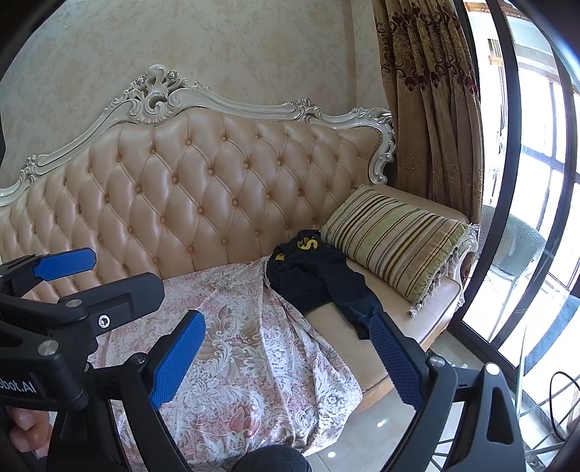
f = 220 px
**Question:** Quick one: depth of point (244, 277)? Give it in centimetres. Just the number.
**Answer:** 72.2

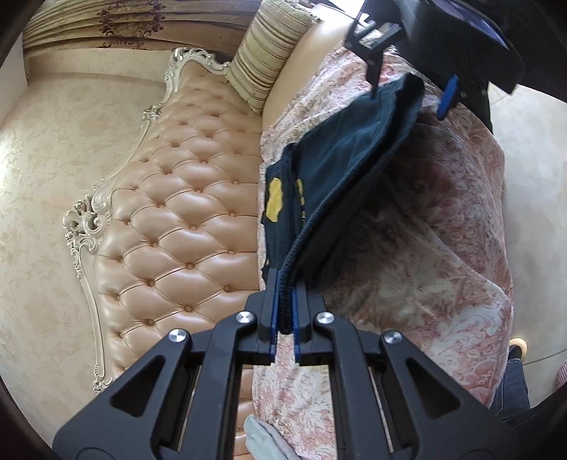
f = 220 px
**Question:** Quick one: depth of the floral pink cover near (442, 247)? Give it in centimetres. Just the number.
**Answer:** 19.6

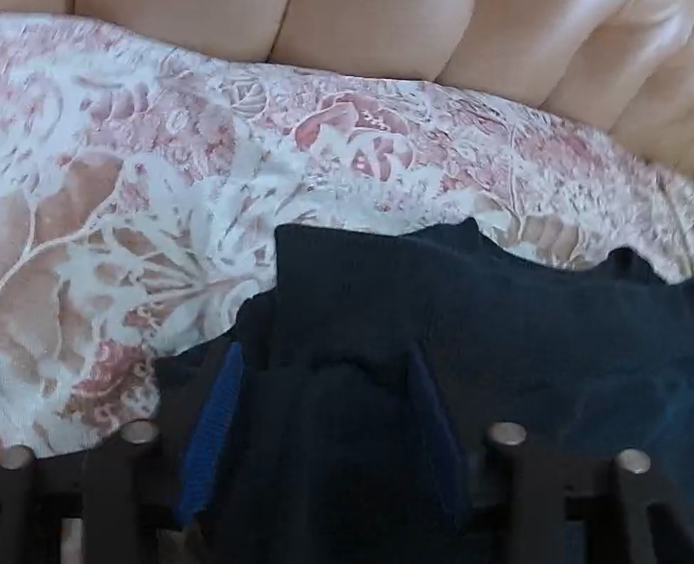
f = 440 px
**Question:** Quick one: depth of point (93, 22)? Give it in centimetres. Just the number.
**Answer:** 17.5

